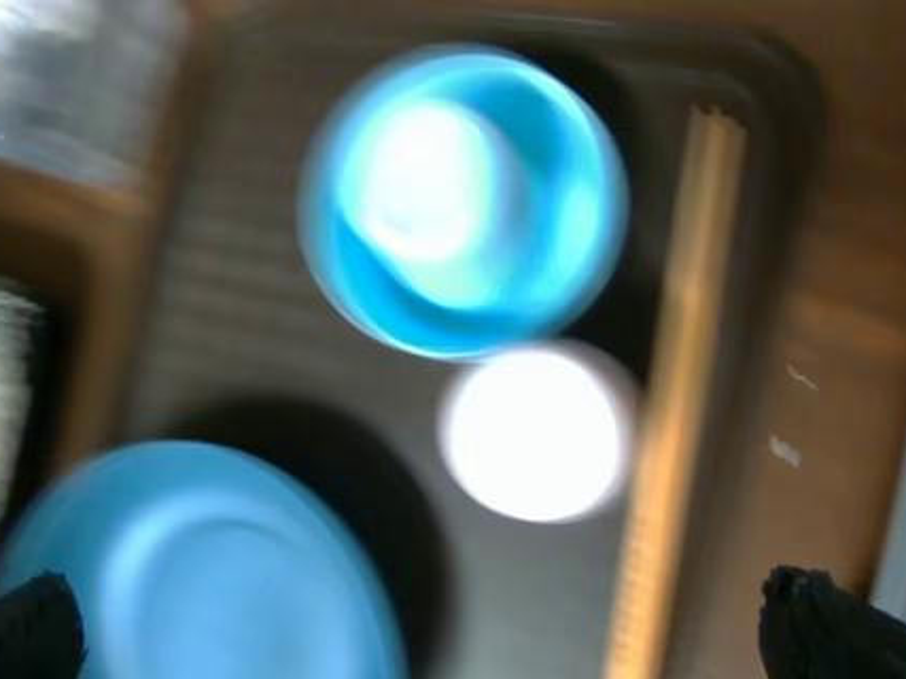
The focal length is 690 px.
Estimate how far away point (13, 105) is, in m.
0.364
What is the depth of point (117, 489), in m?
0.322
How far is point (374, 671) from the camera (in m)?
0.311
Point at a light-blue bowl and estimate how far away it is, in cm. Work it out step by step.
Pixel: (480, 77)
Endpoints: (349, 319), (574, 94)
Size in pixels = sqrt((574 - 349)^2 + (319 - 94)^2) = 318 px
Physical size ≈ 12.1 cm
Distance from the camera = focal length * physical size / size in pixels = 690 * 12.1 / 318 = 26.3 cm
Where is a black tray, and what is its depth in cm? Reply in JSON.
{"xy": [264, 378], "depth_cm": 33.7}
